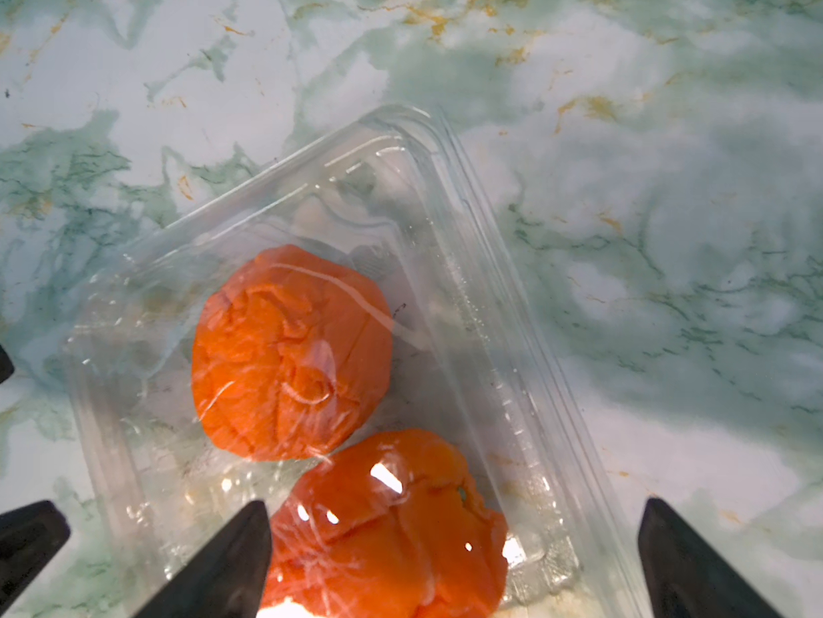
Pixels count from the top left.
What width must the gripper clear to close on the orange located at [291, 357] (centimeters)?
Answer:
About 6.7 cm
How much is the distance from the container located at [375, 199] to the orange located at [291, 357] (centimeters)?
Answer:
About 7.6 cm
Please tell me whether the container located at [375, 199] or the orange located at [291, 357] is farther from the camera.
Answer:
The container
